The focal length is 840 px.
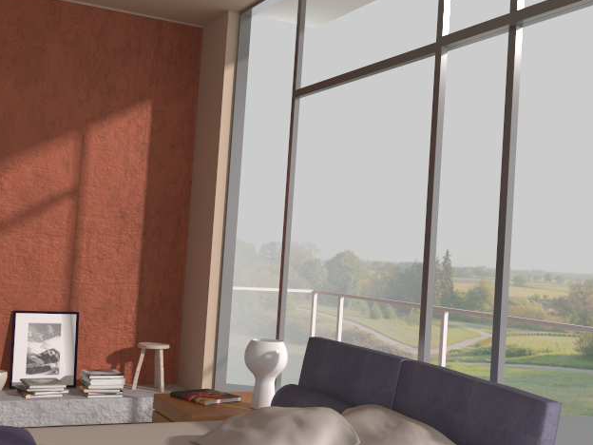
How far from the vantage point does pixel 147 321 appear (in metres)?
6.71

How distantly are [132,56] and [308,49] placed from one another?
17.6 metres

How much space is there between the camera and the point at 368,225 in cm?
2317

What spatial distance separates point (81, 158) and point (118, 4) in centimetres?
120

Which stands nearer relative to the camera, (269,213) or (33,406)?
(33,406)

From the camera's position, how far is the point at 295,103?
18.1 feet

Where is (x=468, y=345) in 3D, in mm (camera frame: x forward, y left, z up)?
(22321, -4618, -3299)

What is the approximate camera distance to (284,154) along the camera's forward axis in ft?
78.3

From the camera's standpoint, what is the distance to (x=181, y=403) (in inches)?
169

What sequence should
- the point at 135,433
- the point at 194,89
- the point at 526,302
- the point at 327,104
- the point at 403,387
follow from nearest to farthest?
the point at 403,387 → the point at 135,433 → the point at 194,89 → the point at 526,302 → the point at 327,104

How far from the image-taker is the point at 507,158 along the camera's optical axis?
351 centimetres

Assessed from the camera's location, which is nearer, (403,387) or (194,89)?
(403,387)

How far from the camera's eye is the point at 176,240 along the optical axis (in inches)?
268

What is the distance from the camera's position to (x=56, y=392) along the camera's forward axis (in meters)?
5.94

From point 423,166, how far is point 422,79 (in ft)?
7.95

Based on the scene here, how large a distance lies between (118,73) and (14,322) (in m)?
2.02

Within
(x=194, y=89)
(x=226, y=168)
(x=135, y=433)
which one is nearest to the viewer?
(x=135, y=433)

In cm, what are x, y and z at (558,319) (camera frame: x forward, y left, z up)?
(2178, -689, -257)

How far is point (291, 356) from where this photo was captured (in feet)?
77.1

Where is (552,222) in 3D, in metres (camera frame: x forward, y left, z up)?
(21.96, -6.80, 0.01)

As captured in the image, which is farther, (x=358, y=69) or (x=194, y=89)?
(x=194, y=89)

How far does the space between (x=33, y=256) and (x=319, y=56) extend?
18296 millimetres

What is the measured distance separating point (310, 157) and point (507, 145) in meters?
20.2
